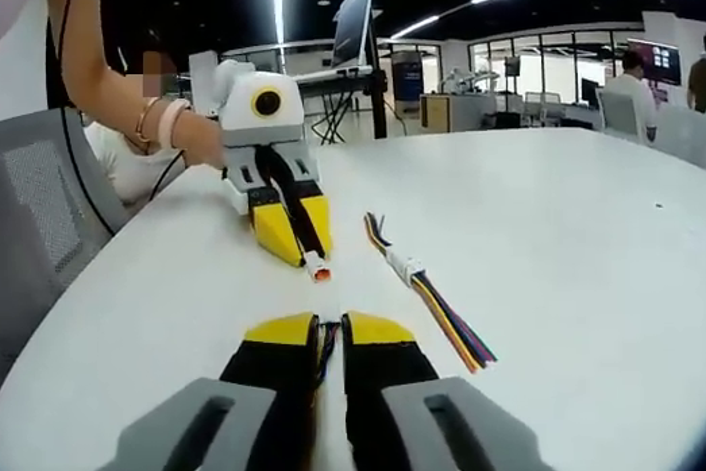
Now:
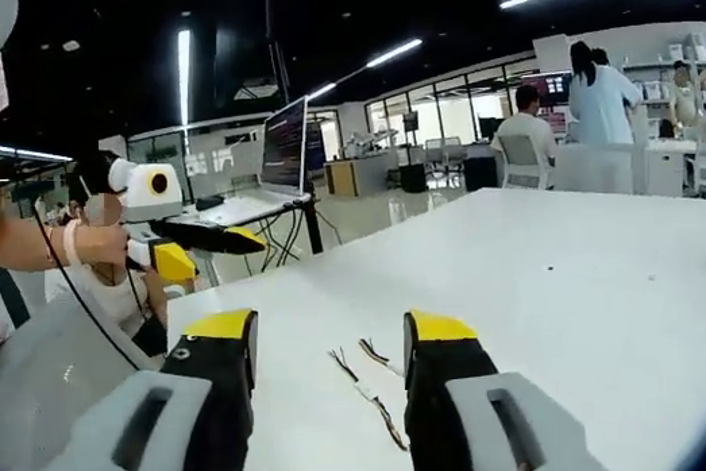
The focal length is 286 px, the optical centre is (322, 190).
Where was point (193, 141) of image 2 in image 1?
[290, 59]
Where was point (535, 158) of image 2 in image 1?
[634, 126]
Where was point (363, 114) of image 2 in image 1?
[466, 54]
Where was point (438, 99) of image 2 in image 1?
[543, 53]
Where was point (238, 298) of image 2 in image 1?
hidden
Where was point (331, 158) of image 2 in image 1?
[428, 92]
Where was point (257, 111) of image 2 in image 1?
hidden
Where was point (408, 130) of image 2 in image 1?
[509, 75]
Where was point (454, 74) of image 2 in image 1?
[561, 29]
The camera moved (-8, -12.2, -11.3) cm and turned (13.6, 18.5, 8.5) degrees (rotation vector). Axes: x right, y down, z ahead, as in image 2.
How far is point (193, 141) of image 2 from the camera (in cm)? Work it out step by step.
In image 1: (290, 59)
Lens distortion: too large to triangulate
Estimated depth: about 491.1 cm
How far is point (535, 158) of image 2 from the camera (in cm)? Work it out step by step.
In image 1: (634, 126)
Lens distortion: too large to triangulate
Estimated depth: about 159.9 cm
